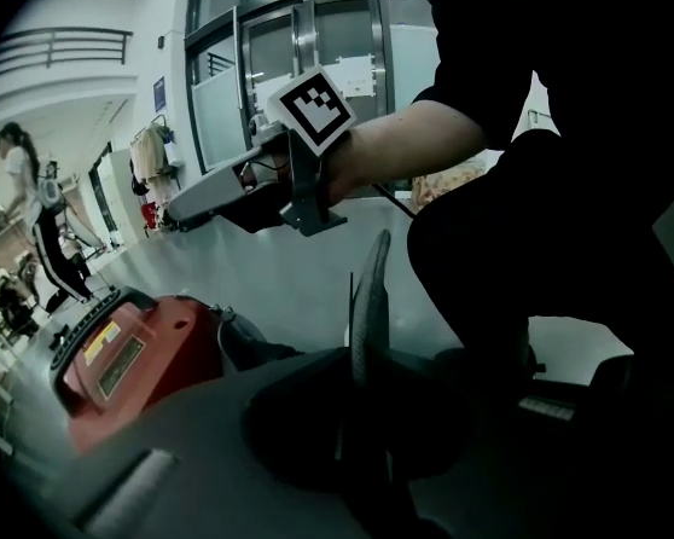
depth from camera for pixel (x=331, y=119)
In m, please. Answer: 0.135 m.
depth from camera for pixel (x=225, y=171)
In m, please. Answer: 0.135 m.
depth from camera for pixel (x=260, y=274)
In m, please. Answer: 0.967 m.
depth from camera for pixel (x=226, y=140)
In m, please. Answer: 1.869 m.
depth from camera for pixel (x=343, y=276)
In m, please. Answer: 0.874 m.
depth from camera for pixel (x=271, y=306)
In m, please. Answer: 0.765 m.
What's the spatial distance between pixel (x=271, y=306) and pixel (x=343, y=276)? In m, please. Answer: 0.357 m.
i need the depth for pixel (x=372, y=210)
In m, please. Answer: 1.612 m.
